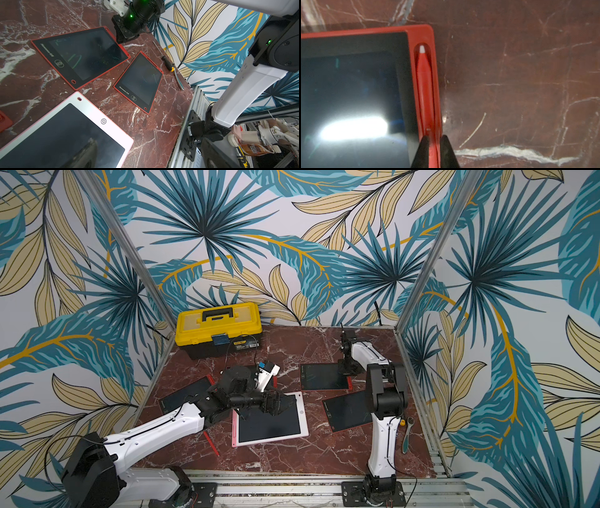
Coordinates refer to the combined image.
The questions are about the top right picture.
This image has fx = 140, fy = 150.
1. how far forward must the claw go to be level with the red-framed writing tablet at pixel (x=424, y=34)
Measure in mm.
16 mm.
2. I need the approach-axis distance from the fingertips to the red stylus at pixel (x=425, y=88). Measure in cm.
0.9 cm.
